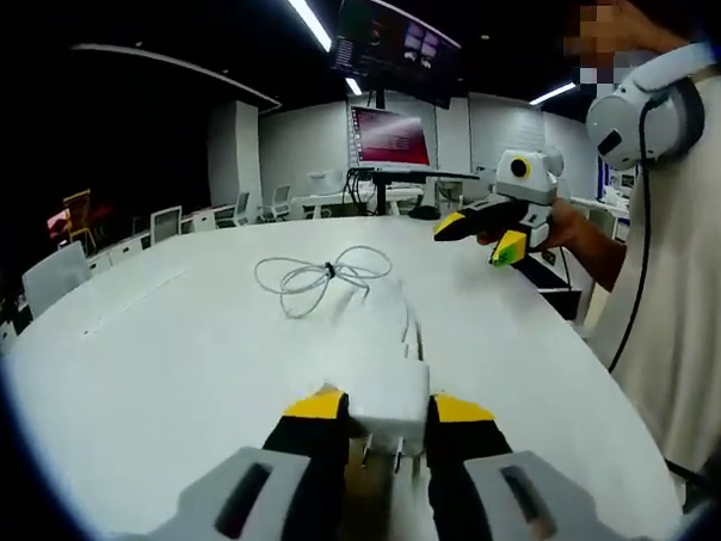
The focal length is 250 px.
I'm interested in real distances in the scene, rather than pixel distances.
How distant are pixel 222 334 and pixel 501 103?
4.993 metres

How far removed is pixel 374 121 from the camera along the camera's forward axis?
2.624 feet

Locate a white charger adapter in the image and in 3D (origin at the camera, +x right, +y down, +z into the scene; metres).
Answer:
(387, 395), at (0.010, 0.051, 0.093)

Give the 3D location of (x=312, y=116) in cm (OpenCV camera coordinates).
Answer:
(-92.0, -275.1, 386.3)

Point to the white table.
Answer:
[160, 362]

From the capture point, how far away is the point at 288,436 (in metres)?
0.070

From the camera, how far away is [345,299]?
26.8 centimetres

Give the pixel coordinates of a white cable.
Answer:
(327, 272)

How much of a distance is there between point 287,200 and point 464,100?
11.984ft

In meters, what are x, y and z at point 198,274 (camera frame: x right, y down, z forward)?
(-0.294, 0.005, 0.389)

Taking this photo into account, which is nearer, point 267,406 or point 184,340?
point 267,406

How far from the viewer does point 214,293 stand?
0.306 meters

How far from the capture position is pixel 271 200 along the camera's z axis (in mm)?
4438

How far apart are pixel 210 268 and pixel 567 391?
52.5cm

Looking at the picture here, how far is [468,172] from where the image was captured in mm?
3903

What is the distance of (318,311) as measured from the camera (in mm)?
247

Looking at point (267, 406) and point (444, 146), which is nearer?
point (267, 406)

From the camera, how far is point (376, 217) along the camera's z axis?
75.6 centimetres

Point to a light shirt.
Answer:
(685, 314)

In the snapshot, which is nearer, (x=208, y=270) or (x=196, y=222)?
(x=208, y=270)

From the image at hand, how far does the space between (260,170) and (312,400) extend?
499.7 cm
